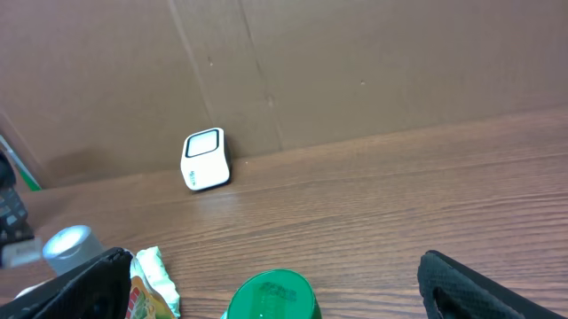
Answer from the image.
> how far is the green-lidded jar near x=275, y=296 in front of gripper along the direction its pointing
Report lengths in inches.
3.0in
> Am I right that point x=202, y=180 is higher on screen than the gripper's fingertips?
yes
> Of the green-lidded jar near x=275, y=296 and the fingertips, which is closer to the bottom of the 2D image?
the green-lidded jar near x=275, y=296
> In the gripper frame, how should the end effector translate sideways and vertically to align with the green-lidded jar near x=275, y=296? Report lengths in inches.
0.2in left, 4.2in down
